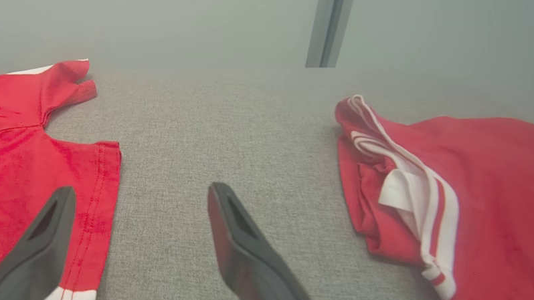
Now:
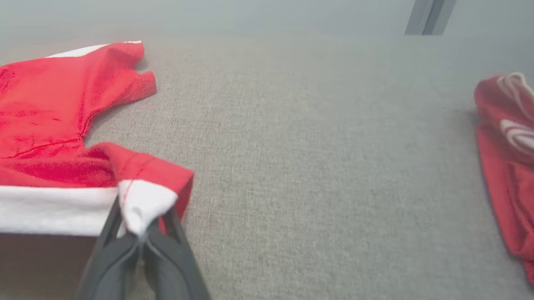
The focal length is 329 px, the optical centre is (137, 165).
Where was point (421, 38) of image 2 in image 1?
[306, 70]
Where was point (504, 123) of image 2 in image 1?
[353, 134]
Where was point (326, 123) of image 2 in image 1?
[224, 140]
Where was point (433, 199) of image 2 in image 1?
[301, 195]
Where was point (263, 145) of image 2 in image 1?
[173, 159]
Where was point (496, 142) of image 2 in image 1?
[350, 149]
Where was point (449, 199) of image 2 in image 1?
[313, 194]
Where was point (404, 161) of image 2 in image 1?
[281, 167]
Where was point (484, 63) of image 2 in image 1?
[349, 89]
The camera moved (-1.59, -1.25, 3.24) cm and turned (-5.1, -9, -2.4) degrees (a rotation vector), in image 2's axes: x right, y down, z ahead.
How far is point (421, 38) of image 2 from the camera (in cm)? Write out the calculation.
Same point in image 1: (306, 70)
Lens distortion: too large to triangulate
Depth by eye: about 33.2 cm
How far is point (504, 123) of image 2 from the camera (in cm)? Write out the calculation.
Same point in image 1: (353, 134)
Lens distortion: too large to triangulate
Depth by eye: about 18.9 cm
